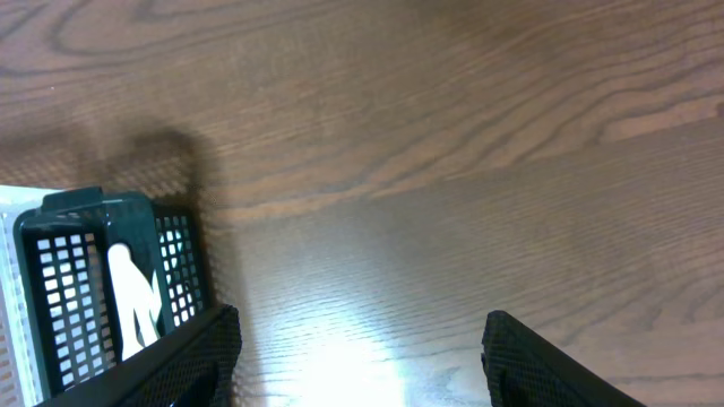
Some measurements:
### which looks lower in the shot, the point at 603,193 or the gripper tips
the gripper tips

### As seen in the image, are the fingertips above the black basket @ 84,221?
no

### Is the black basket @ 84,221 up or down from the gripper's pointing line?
down

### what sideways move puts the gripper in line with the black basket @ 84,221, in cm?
left: 27.2

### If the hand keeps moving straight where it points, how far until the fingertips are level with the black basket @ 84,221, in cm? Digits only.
24.5

